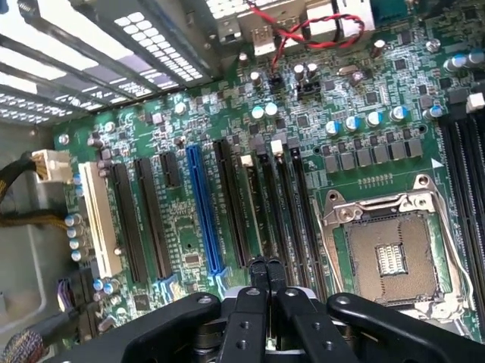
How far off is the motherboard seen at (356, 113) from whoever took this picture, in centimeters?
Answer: Somewhere near 19.4 centimeters.
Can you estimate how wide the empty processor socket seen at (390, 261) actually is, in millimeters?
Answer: 48 millimeters
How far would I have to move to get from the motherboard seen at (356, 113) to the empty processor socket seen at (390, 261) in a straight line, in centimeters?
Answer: Around 9.9 centimeters.
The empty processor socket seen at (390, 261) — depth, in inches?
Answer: The empty processor socket seen at (390, 261) sits about 7.6 inches away.
